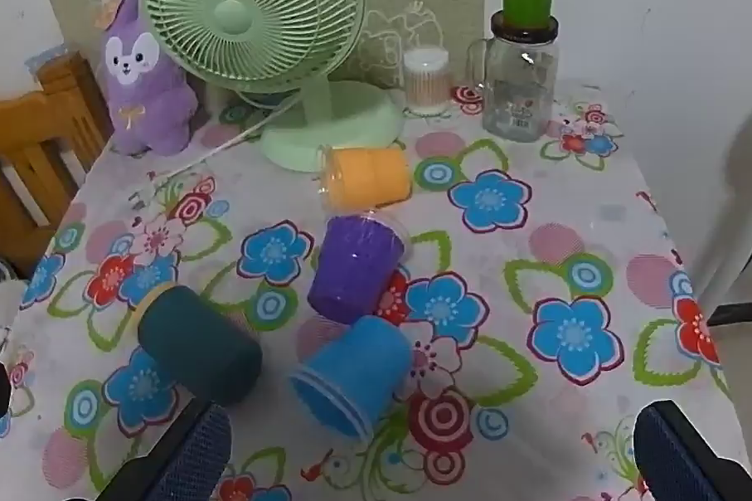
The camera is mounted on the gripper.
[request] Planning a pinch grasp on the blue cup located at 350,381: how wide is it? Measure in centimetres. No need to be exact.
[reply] 6 centimetres
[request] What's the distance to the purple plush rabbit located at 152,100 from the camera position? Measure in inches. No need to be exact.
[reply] 22 inches
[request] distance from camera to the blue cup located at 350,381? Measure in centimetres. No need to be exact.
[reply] 32 centimetres
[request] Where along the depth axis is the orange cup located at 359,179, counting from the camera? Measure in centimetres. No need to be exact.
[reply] 46 centimetres
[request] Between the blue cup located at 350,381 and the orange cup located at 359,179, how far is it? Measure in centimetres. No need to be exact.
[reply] 21 centimetres
